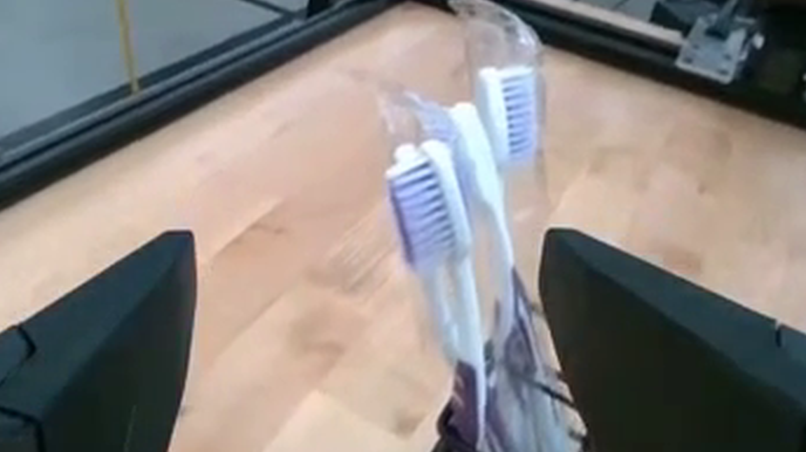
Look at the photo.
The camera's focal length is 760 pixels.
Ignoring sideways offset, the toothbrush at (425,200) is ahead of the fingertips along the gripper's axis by 0.066 m.
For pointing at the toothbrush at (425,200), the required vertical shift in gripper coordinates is down.
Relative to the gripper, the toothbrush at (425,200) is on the right.
